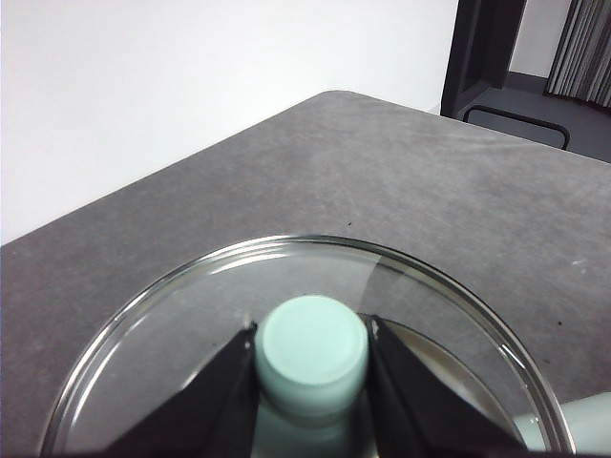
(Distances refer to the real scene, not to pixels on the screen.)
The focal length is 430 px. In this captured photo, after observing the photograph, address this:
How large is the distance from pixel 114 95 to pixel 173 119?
95 millimetres

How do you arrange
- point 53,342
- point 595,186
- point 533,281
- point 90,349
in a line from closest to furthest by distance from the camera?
point 90,349 → point 53,342 → point 533,281 → point 595,186

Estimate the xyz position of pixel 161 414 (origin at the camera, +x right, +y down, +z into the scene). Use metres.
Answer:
(-0.027, 0.033, 0.078)

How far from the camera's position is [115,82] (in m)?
0.525

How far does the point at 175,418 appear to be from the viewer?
0.077 m

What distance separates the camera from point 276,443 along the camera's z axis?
0.108m

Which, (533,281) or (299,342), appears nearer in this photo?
(299,342)

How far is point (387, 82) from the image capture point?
1.063m

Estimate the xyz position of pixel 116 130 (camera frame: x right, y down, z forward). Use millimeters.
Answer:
(-247, -126, 551)

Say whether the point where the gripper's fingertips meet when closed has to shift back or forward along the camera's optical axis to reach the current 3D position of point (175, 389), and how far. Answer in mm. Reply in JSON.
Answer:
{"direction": "forward", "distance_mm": 32}

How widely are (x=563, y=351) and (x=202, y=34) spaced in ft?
1.871

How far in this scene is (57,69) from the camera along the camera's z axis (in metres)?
0.463

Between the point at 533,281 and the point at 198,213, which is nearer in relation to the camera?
the point at 533,281

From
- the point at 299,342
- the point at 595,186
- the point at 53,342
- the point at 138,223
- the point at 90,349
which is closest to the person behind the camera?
the point at 299,342

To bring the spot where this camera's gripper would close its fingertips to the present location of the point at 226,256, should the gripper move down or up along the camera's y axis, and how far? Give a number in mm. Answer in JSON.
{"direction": "up", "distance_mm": 19}

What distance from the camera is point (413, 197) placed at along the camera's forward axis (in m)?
0.585

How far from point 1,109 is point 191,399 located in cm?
47.8

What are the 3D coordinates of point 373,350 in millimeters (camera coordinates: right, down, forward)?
(14, 29, 103)

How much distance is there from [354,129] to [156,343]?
0.640 m

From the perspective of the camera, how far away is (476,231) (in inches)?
20.87

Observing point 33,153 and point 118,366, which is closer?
point 118,366

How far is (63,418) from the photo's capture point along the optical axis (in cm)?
13.4

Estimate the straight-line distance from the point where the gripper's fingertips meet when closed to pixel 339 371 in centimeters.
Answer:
2.4

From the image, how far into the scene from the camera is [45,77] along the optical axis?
1.492 feet

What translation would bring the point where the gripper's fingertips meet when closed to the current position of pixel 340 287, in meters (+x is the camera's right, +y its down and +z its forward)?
(0.010, -0.005, 0.057)

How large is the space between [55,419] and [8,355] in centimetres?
31.3

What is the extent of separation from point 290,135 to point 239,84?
11.4 cm
